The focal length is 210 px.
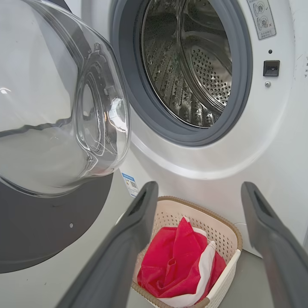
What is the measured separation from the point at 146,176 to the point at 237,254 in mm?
355

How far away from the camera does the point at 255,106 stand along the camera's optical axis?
33.4cm

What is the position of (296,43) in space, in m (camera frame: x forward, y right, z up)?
(0.236, 0.179, 0.141)

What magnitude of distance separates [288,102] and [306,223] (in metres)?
0.23

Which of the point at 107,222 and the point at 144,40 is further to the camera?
the point at 107,222

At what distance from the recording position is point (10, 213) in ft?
0.94

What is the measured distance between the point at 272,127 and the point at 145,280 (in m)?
0.40

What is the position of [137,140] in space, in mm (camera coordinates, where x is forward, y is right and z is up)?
(614, -44, 38)

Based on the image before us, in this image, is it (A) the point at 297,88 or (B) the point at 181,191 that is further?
(B) the point at 181,191

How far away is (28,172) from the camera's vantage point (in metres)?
0.29

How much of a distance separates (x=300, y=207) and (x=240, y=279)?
26.0 centimetres

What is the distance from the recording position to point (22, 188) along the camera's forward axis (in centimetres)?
29.7

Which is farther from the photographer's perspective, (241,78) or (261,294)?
(261,294)

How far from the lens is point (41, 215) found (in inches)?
12.96

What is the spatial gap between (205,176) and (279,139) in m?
0.21

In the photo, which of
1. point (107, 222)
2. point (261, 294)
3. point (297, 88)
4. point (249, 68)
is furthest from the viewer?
point (107, 222)

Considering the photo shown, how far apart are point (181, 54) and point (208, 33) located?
0.10m

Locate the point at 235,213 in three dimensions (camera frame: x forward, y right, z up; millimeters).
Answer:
(468, 191, -141)

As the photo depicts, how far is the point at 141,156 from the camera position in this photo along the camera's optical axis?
62.9cm

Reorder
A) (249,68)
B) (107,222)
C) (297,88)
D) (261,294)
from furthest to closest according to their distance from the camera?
(107,222) → (261,294) → (249,68) → (297,88)

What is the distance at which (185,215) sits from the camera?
58.3 centimetres

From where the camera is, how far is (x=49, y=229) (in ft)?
1.13

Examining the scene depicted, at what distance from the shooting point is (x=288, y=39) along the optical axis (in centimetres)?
25.0
